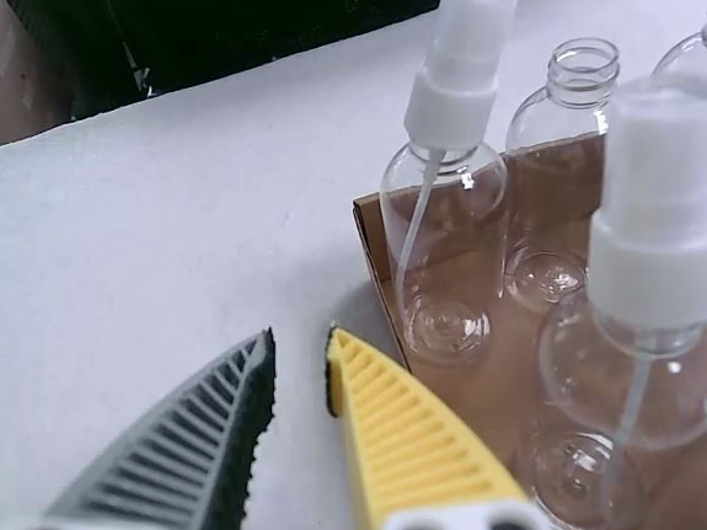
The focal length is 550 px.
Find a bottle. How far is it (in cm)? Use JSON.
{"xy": [443, 202], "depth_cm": 16.0}
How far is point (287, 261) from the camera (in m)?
0.282
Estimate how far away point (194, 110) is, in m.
0.387
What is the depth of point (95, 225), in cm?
33.1
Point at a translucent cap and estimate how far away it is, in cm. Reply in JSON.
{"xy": [454, 89], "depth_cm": 13.9}
